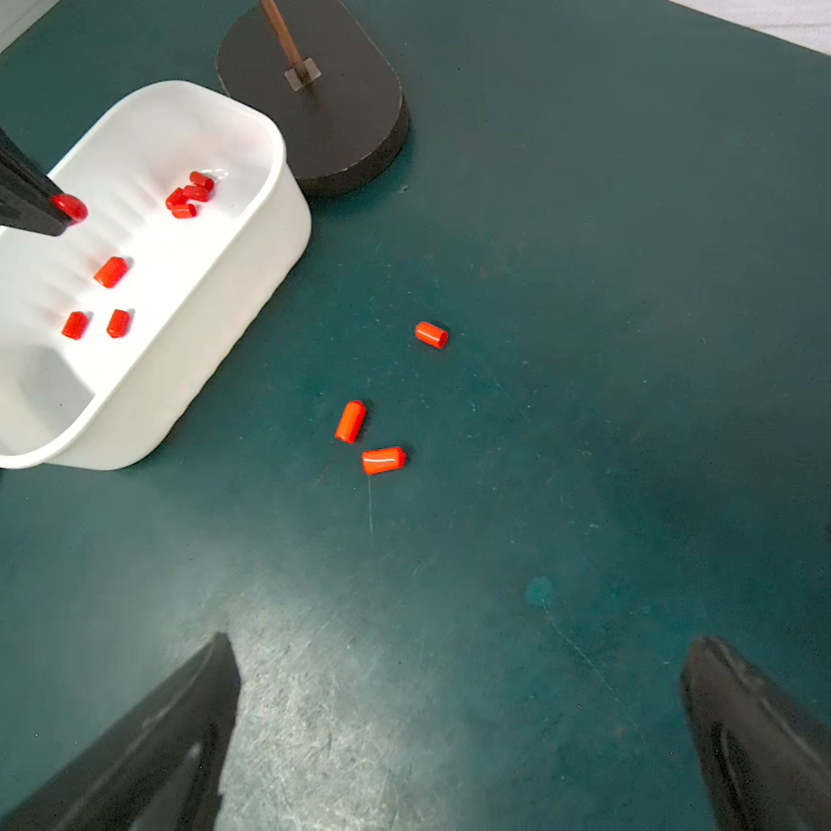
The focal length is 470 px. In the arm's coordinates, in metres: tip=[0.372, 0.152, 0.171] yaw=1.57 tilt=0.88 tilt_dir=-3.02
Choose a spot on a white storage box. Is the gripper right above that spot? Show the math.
White storage box: pixel (41, 396)
Going straight down, the gripper lands at: (496, 642)
Error right in the image ≈ -0.317 m
Error up in the image ≈ 0.145 m
Image right, in the arm's axes = (cos(yaw), sin(yaw)) = (cos(1.57), sin(1.57)) = (0.001, 1.000)
Image up, in the arm's axes = (-sin(yaw), cos(yaw)) = (-1.000, 0.001)
Move = error right × image right + error up × image up = -0.317 × (0.001, 1.000) + 0.145 × (-1.000, 0.001) = (-0.145, -0.317) m
Target = tip + move = (0.372, 0.152) + (-0.145, -0.317) = (0.227, -0.165) m
Length of the move = √((-0.145)² + (-0.317)²) = 0.349 m
Lined up (within 0.02 m)? 0.349 ≥ 0.02, so no
